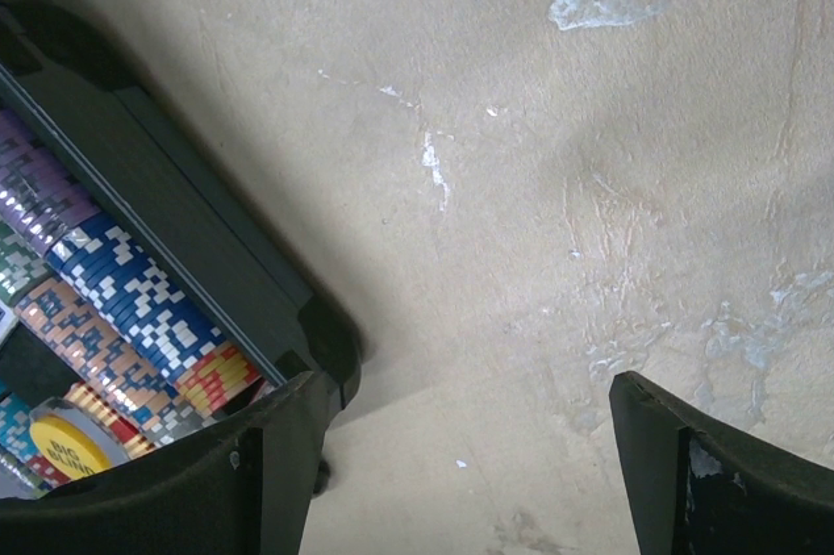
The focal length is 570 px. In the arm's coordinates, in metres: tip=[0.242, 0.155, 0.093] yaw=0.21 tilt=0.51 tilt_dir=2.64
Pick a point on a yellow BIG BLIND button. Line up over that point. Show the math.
Yellow BIG BLIND button: pixel (71, 450)
Going straight down, the gripper lands at: (558, 254)
Error right in the picture ≈ -0.230 m
Error up in the picture ≈ -0.122 m
Picture right, in the arm's axes = (cos(yaw), sin(yaw)) = (cos(0.21), sin(0.21)) = (0.978, 0.208)
Picture up, in the arm's axes = (-sin(yaw), cos(yaw)) = (-0.208, 0.978)
Move = error right × picture right + error up × picture up = -0.230 × (0.978, 0.208) + (-0.122) × (-0.208, 0.978) = (-0.200, -0.167) m
Target = tip + move = (0.242, 0.155) + (-0.200, -0.167) = (0.042, -0.012) m
Length of the move = √((-0.200)² + (-0.167)²) = 0.261 m
Already lined up (within 0.02 m)? 0.261 ≥ 0.02, so no
